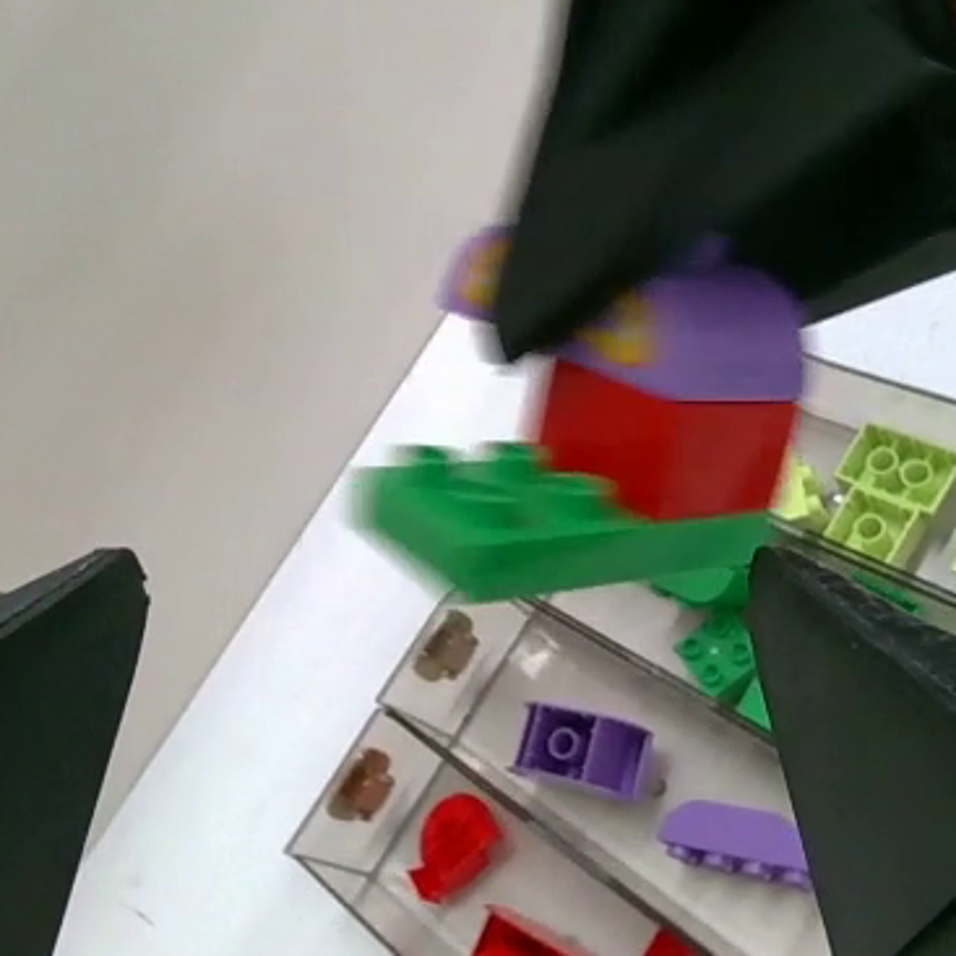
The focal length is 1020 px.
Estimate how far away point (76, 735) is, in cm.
12.8
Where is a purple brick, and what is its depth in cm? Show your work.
Position in the image: (576, 746)
Edges: (523, 735), (650, 765)
Size in pixels = √((650 − 523)² + (765 − 735)²) = 130 px
True size ≈ 5.7 cm
Depth = focal length × true size ÷ size in pixels = 1020 × 5.7 ÷ 130 = 44.7 cm
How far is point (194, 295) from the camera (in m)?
0.54
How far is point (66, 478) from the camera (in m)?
0.52
